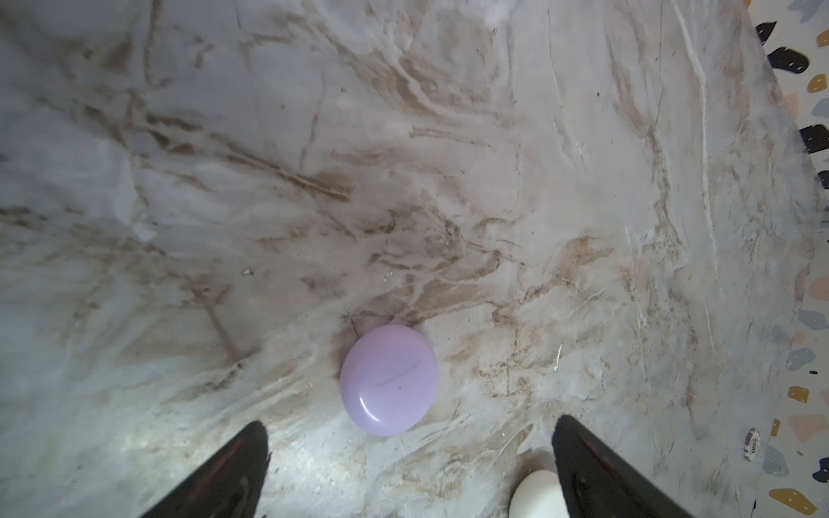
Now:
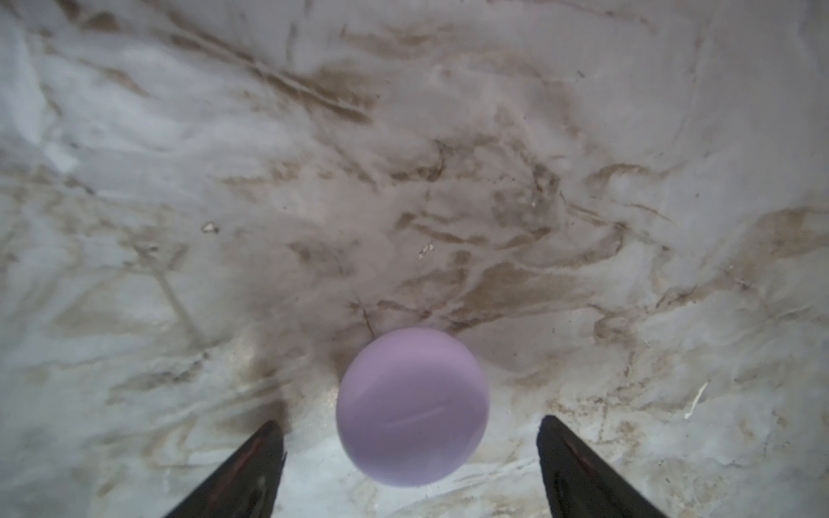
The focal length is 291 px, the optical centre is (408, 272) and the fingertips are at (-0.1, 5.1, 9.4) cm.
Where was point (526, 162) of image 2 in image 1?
[440, 219]
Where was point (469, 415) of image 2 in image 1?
[428, 372]
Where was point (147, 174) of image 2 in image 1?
[206, 239]
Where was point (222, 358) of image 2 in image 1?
[252, 366]
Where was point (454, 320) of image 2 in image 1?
[409, 320]
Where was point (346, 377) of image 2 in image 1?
[345, 366]
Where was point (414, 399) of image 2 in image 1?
[395, 366]
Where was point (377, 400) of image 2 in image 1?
[373, 370]
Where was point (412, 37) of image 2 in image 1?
[371, 155]
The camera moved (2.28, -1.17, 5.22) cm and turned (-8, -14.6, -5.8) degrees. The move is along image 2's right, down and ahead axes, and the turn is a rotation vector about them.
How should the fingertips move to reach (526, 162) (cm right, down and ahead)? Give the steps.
Match in image 1: (440, 219)
Lens distortion: small
Without the rotation = (440, 219) rotated by (8, 14.6, 5.8) degrees = (530, 178)
Disparity in y = 178 - 162 = 16 px
Pixels from centre = 178 - 272 = -94 px
Depth = (focal length × move down - pixels from centre × move ahead) / disparity = (291 × (-1.17) - (-94) × 5.22) / 16 = (-340.47 - (-490.68)) / 16 = 150.21 / 16 = 9.4 cm
Right of the camera ≈ 3.8 cm
Down from the camera ≈ -3.4 cm
Offset = (right, down, depth) - fingertips = (3.8, -3.4, 9.4) - (-0.1, 5.1, 9.4) = (3.9, -8.5, 0.0) cm
Between the fingers? no
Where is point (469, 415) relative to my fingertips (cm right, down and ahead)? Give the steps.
Match in image 1: (428, 372)
Lens distortion: small
Without the rotation = (428, 372) rotated by (8, 14.6, 5.8) degrees = (495, 337)
Disparity in y = 337 - 415 = -78 px
Pixels from centre = 337 - 272 = 65 px
Depth = (focal length × move down - pixels from centre × move ahead) / disparity = (291 × (-1.17) - 65 × 5.22) / (-78) = (-340.47 - 339.3) / (-78) = -679.77 / (-78) = 8.7 cm
Right of the camera ≈ 1.8 cm
Down from the camera ≈ 4.0 cm
Offset = (right, down, depth) - fingertips = (1.8, 4.0, 8.7) - (-0.1, 5.1, 9.4) = (1.9, -1.1, -0.7) cm
Between the fingers? maybe
